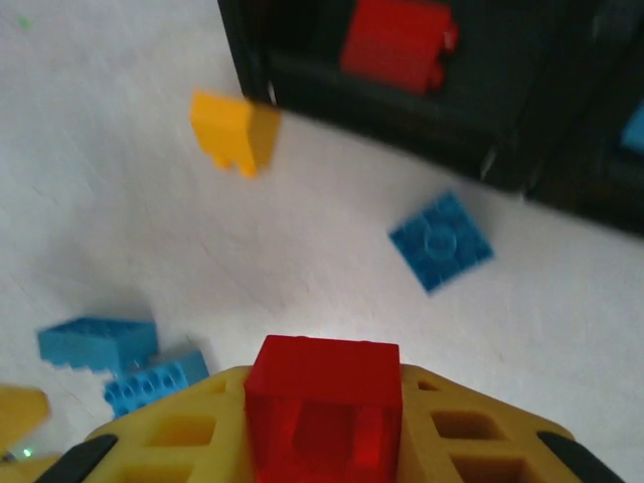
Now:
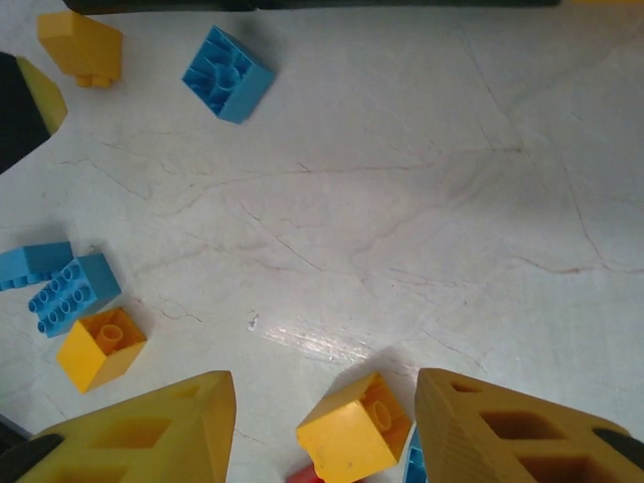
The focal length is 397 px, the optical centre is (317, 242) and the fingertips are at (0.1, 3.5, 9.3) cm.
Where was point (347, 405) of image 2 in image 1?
out of view
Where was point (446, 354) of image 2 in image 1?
out of view
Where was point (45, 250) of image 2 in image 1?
[134, 338]
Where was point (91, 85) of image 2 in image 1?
[228, 167]
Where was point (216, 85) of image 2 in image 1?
[425, 243]
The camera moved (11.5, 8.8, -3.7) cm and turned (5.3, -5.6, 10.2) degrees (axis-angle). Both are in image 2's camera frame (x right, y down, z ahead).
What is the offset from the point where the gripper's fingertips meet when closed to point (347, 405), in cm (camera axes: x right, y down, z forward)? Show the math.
In image 1: out of view, so can't triangulate
Depth ≈ 17.2 cm
Right of the camera = (x - centre x) * depth / focal length = (347 - 317) * 17.2 / 397 = 1.3 cm
Down from the camera = (y - centre y) * depth / focal length = (405 - 242) * 17.2 / 397 = 7.1 cm
From the fingertips = (right, down, depth) - fingertips = (1.3, 7.1, 17.2) - (0.1, 3.5, 9.3) = (1.2, 3.6, 7.9) cm
Between the fingers? no
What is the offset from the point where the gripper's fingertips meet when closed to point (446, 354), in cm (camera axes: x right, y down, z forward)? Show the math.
In image 1: out of view, so can't triangulate
Depth ≈ 18.3 cm
Right of the camera = (x - centre x) * depth / focal length = (446 - 317) * 18.3 / 397 = 5.9 cm
Down from the camera = (y - centre y) * depth / focal length = (354 - 242) * 18.3 / 397 = 5.2 cm
From the fingertips = (right, down, depth) - fingertips = (5.9, 5.2, 18.3) - (0.1, 3.5, 9.3) = (5.8, 1.7, 9.0) cm
Between the fingers? no
